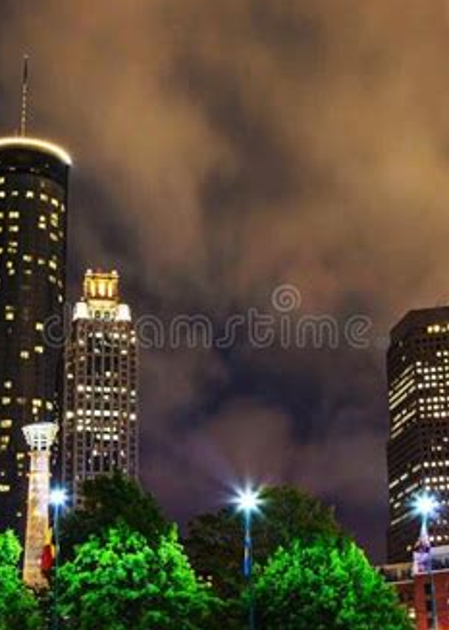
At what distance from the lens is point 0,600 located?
4470cm

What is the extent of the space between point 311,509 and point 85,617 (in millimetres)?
27645

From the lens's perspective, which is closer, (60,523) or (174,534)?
(174,534)

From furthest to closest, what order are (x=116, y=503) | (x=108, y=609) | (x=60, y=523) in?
1. (x=60, y=523)
2. (x=116, y=503)
3. (x=108, y=609)

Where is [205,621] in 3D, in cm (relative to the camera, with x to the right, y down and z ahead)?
(-91, 1442, 4857)

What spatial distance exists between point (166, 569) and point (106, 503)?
1167 centimetres

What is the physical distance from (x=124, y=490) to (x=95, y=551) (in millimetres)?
11962

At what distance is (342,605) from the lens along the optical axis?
1905 inches

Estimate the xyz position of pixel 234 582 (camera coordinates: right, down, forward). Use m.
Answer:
(0.56, 15.84, 60.99)

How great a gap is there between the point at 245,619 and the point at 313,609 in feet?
12.7

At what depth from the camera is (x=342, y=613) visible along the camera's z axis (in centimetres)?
4776

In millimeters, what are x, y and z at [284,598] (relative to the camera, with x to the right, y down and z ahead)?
(2807, 13407, 48855)

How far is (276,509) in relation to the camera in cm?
6908

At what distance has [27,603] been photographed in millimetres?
45581

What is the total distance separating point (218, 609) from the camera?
4995cm

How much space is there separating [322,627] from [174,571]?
303 inches

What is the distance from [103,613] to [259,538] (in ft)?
83.0

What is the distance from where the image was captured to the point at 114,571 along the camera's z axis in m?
45.0

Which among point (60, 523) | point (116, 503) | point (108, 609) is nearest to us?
point (108, 609)

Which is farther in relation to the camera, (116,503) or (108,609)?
(116,503)

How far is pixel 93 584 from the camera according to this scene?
45.5m

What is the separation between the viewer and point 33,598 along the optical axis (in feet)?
156
